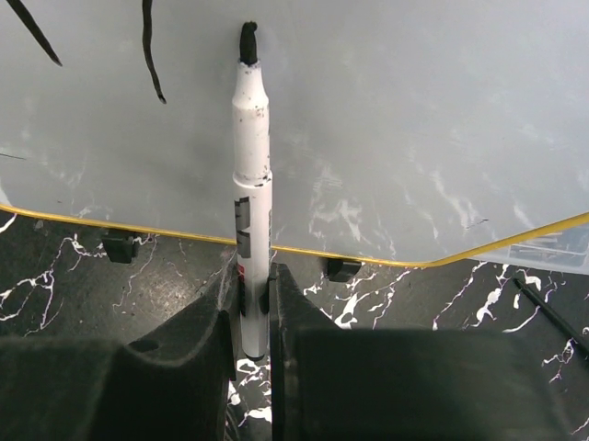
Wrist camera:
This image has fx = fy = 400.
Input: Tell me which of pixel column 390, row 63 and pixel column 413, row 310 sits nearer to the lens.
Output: pixel column 390, row 63
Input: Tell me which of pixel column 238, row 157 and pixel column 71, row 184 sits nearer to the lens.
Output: pixel column 238, row 157
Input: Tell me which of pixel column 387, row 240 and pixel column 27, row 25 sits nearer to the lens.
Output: pixel column 27, row 25
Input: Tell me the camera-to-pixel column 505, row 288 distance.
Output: 31.0cm
